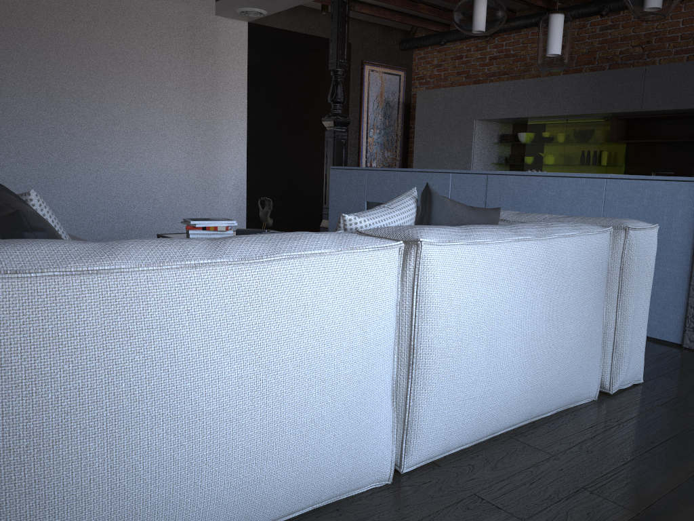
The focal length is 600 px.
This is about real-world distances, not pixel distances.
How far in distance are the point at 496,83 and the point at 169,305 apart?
606 cm

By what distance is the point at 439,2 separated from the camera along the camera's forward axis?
6.84 meters

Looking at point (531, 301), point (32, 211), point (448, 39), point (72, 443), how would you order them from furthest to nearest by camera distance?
point (448, 39), point (531, 301), point (32, 211), point (72, 443)

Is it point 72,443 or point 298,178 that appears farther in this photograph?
point 298,178

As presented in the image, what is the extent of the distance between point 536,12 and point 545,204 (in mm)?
4273

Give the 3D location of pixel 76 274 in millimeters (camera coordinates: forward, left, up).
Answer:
(1038, 468, -17)

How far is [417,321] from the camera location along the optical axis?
1589 mm

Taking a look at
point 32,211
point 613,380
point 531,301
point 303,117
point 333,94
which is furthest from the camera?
point 303,117

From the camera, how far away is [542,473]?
1685mm

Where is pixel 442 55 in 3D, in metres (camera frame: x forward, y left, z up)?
(7.97, -1.27, 2.77)

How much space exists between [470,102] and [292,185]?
318cm

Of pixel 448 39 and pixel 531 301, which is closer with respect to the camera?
pixel 531 301

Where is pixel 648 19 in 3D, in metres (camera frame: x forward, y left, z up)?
(3.27, -1.64, 1.33)

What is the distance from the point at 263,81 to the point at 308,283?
341 inches

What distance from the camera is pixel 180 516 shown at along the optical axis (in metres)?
1.18

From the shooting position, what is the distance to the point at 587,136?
6.09 meters

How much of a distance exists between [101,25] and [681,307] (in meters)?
5.53

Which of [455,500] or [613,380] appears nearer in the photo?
[455,500]

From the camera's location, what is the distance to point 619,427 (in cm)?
201

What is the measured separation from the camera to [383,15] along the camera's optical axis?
7.12m

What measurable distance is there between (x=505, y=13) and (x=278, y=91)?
562 cm

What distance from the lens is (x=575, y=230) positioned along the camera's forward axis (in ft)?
6.80

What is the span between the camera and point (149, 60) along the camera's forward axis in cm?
614
